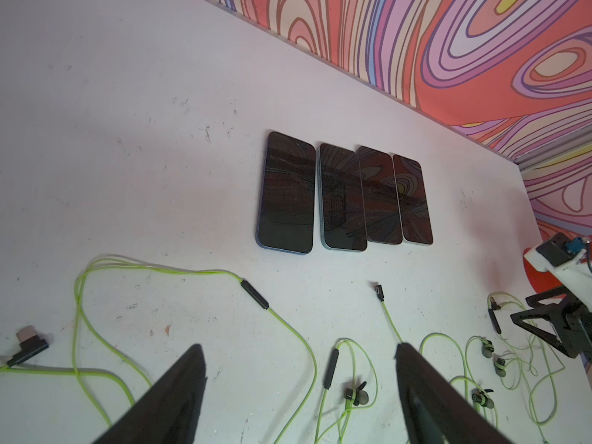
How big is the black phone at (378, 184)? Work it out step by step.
Actual size ~ 14.9 cm
Edge pixels: (374, 150), (385, 243)
Size in the image = sqrt((385 - 374)**2 + (243 - 150)**2) = 94 px
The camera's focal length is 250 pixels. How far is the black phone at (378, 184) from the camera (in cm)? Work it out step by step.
Distance from the camera = focal length * actual size / size in the image = 250 * 14.9 / 94 = 39.6 cm
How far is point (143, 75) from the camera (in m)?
0.282
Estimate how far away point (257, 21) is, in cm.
41.5
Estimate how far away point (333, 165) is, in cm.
36.3
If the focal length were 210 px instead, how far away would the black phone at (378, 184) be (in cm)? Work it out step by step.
Distance from the camera = focal length * actual size / size in the image = 210 * 14.9 / 94 = 33.3 cm
